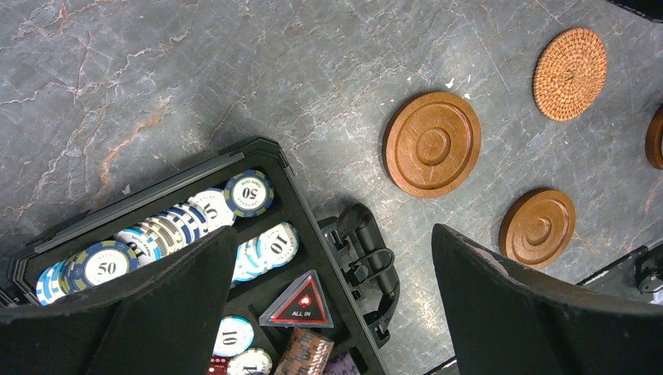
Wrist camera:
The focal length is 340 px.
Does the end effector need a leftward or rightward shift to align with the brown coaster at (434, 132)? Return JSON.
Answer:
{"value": "right"}
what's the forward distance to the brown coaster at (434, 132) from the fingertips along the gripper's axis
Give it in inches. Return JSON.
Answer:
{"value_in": 7.1}
